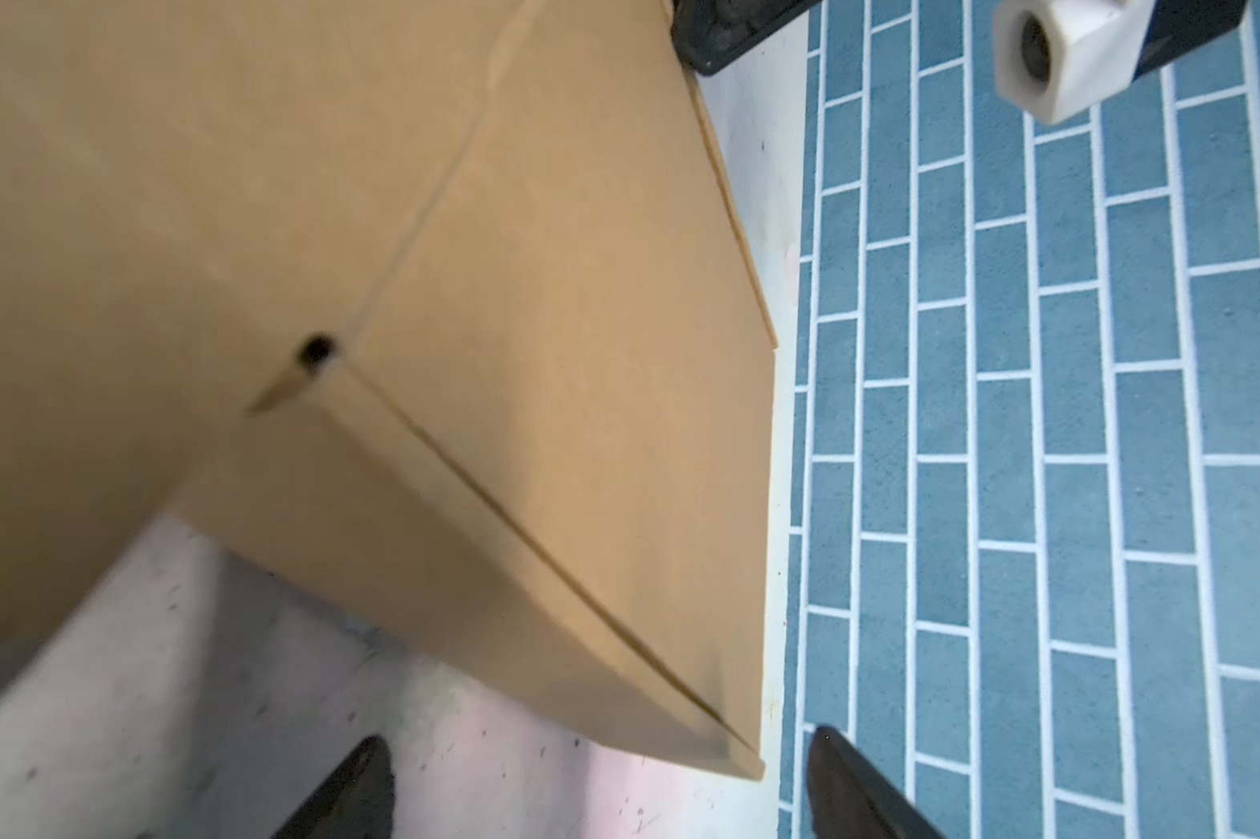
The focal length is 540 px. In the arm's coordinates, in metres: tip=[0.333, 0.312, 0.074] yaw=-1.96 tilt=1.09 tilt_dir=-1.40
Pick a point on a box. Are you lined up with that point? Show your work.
Box: pixel (232, 173)
Spot straight below the gripper: (369, 686)
Error right in the picture ≈ -0.058 m
Error up in the picture ≈ 0.071 m
Picture right, in the arm's axes = (cos(yaw), sin(yaw)) = (cos(-1.96), sin(-1.96)) = (-0.379, -0.925)
Picture up, in the arm's axes = (-sin(yaw), cos(yaw)) = (0.925, -0.379)
Move = error right · picture right + error up · picture up = -0.058 · (-0.379, -0.925) + 0.071 · (0.925, -0.379) = (0.088, 0.027) m
Goal = tip + move = (0.333, 0.312) + (0.088, 0.027) = (0.421, 0.339) m
Distance to move = √(0.088² + 0.027²) = 0.092 m
Lined up (within 0.02 m)? 0.092 ≥ 0.02, so no
